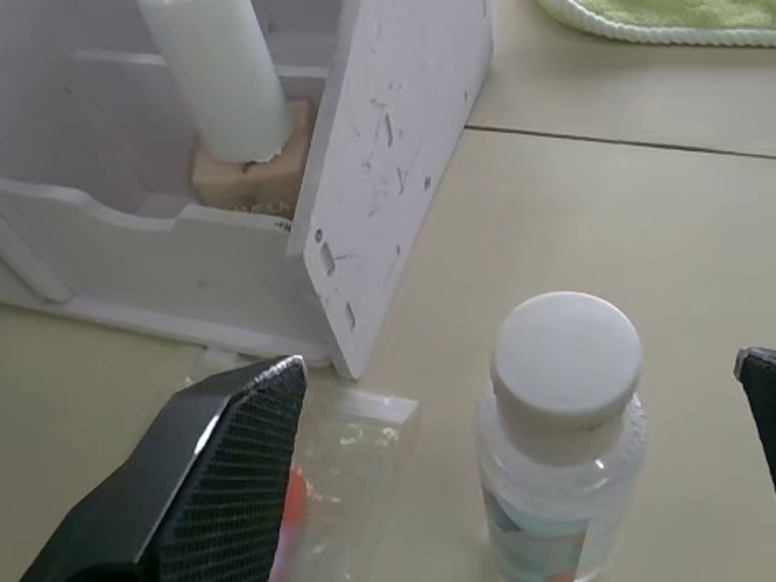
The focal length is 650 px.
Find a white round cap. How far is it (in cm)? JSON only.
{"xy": [568, 357], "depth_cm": 10.2}
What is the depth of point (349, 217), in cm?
18.3
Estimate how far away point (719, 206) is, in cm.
23.9
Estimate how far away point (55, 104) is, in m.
0.210
